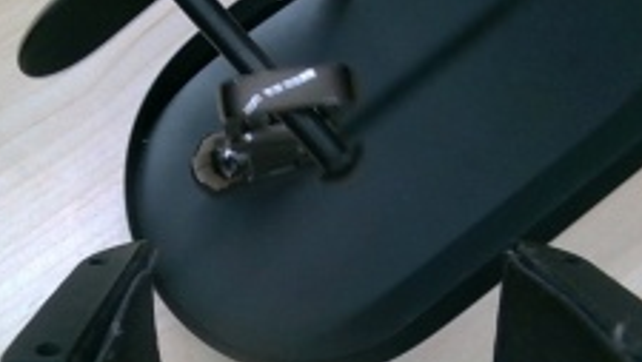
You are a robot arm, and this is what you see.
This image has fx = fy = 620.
Prompt: The surface at (223, 306) is how far from the surface at (497, 252), in metres? Format: JSON
Response: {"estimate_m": 0.126}

Prompt: The surface at (532, 81) is how far from the surface at (603, 24), in metres? Format: JSON
Response: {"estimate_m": 0.044}

Prompt: The surface at (449, 66) is how far from the surface at (175, 158), in metres? Format: JSON
Response: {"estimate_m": 0.129}

Prompt: Please tell me the depth of the surface at (532, 81) as seen from the camera. Report lengths in metres. Format: JSON
Response: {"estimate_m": 0.296}

Prompt: What's the range from the camera to the surface at (603, 24), in metres? Format: JSON
Response: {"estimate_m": 0.305}

